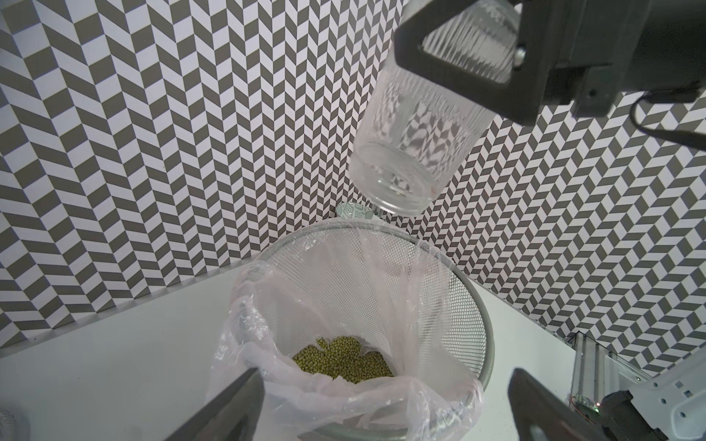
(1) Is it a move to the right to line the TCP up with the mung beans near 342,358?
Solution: no
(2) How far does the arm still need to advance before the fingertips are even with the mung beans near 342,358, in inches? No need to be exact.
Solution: roughly 8 inches
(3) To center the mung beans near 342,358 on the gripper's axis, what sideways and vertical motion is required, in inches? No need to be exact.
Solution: 2 inches to the left, 10 inches down
